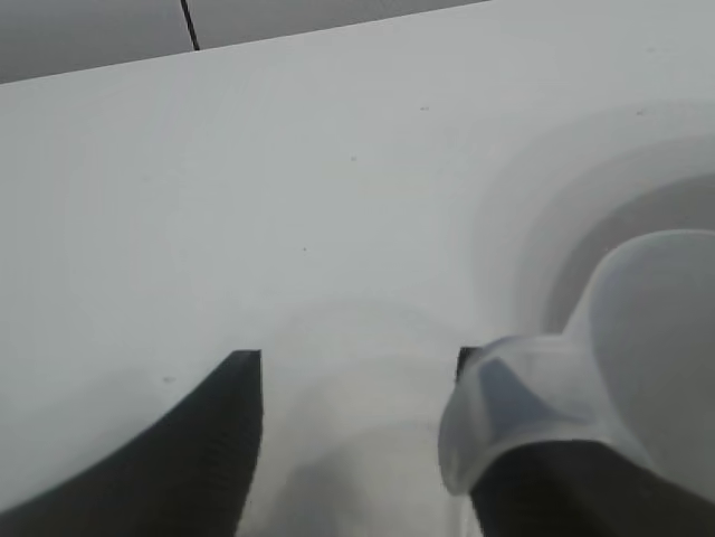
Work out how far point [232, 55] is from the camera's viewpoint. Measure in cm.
The camera is 35.5 cm from point [232, 55].
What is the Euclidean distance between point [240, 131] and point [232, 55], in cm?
The distance is about 8.6 cm.
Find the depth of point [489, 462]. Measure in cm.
10.0 cm from the camera.
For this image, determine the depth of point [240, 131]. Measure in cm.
Roughly 29.6 cm from the viewpoint.
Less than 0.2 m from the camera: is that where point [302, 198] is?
no
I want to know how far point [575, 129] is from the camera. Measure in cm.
It's about 27.8 cm away.
